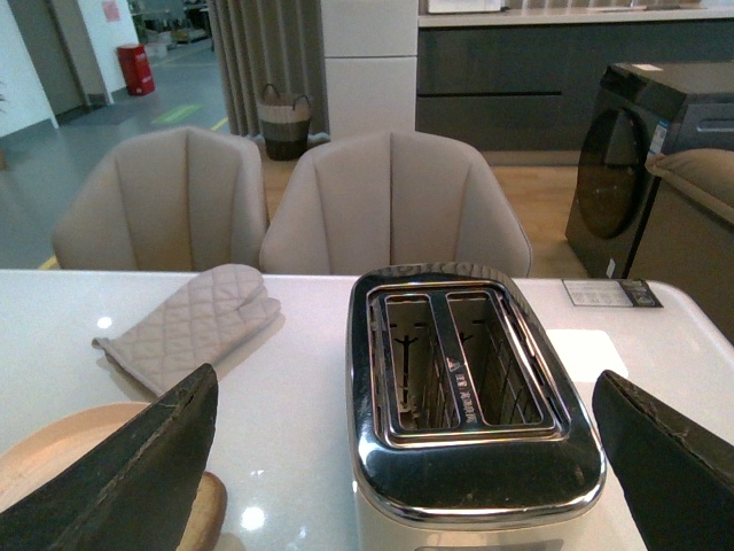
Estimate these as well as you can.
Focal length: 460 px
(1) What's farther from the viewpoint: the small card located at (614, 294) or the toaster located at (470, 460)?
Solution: small card
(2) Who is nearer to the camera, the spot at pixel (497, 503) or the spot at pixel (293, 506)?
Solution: spot at pixel (497, 503)
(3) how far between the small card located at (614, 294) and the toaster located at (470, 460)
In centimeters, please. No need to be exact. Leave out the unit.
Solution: 57
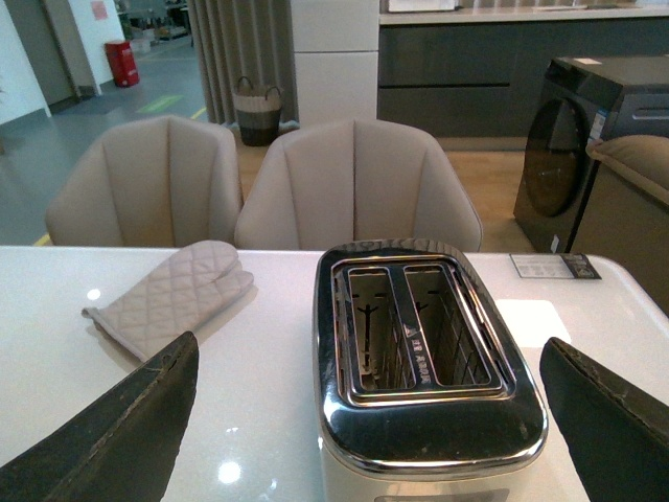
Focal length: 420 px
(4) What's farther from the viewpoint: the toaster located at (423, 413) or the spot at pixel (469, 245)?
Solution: spot at pixel (469, 245)
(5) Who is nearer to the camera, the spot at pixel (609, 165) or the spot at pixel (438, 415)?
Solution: spot at pixel (438, 415)
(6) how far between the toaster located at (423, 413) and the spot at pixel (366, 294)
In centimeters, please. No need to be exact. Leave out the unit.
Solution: 17
